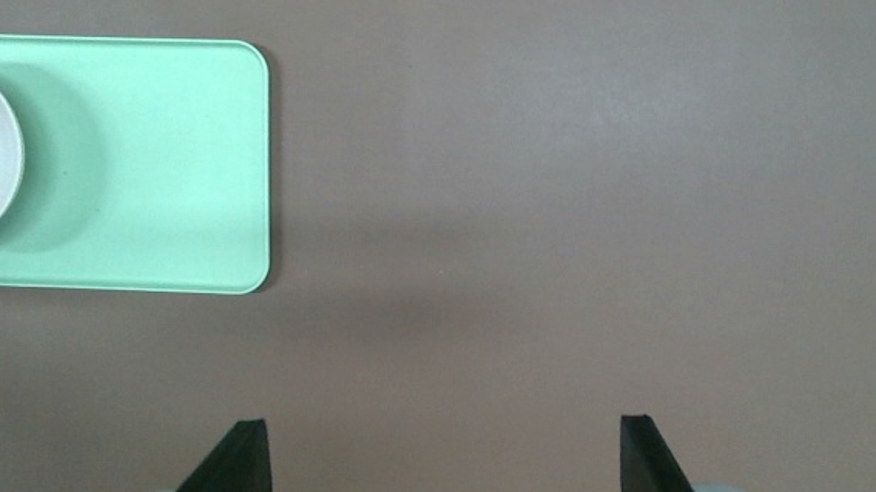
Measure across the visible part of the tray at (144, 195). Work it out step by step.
True size ≈ 26.6 cm
Edge pixels: (128, 39), (128, 289)
Size in pixels = 289 - 39 = 250 px
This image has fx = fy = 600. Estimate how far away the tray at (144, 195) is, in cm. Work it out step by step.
Distance = focal length × true size / size in pixels = 600 × 26.6 / 250 = 63.8 cm
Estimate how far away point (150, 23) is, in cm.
61.6
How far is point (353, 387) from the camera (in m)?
0.651
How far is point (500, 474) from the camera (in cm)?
65.6
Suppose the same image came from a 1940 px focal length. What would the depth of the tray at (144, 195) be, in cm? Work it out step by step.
Distance = focal length × true size / size in pixels = 1940 × 26.6 / 250 = 206.4 cm
